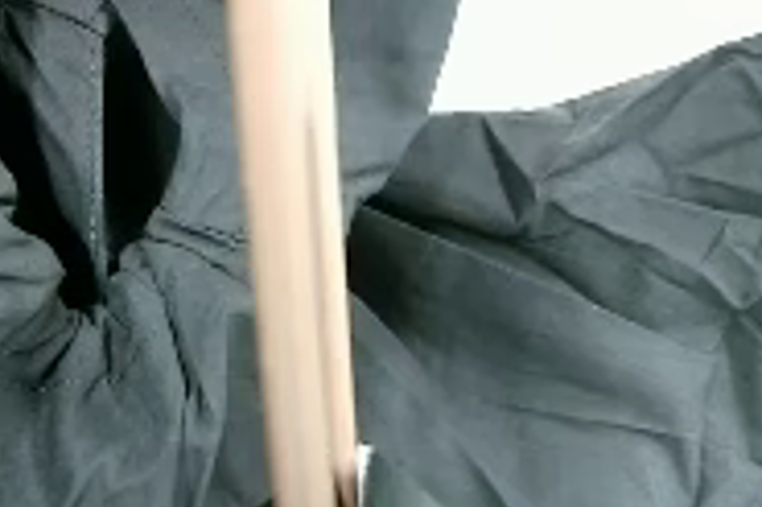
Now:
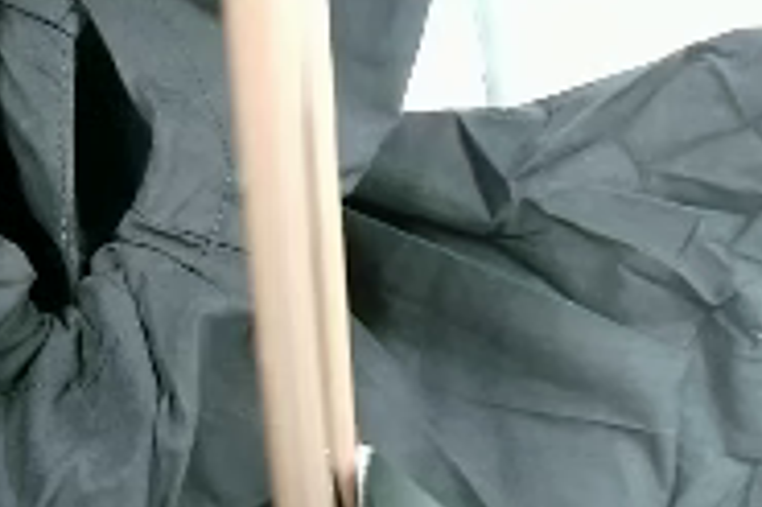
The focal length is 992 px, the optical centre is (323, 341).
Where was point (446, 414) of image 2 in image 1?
[469, 416]
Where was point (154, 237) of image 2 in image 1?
[181, 233]
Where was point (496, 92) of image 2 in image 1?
[522, 94]
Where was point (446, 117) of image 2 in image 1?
[472, 118]
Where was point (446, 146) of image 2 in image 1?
[472, 147]
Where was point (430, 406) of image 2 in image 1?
[452, 407]
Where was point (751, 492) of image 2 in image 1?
out of view
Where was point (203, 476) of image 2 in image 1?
[228, 474]
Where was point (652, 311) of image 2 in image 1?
[677, 314]
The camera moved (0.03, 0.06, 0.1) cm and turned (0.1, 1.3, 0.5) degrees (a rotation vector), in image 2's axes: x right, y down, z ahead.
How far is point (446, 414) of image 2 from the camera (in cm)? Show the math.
Same point in image 1: (469, 416)
Lens distortion: small
Corrected for the turn = (469, 416) rotated by (-0.1, -1.3, -0.5) degrees = (447, 416)
Parallax in y = 416 − 414 = 2 px, too small to triangulate
Depth by eye ≈ 30.9 cm
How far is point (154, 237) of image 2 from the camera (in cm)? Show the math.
Same point in image 1: (181, 233)
Lens distortion: small
Corrected for the turn = (181, 233) rotated by (-0.1, -1.3, -0.5) degrees = (157, 236)
Parallax in x = 157 − 154 = 3 px, too small to triangulate
Depth by eye ≈ 21.7 cm
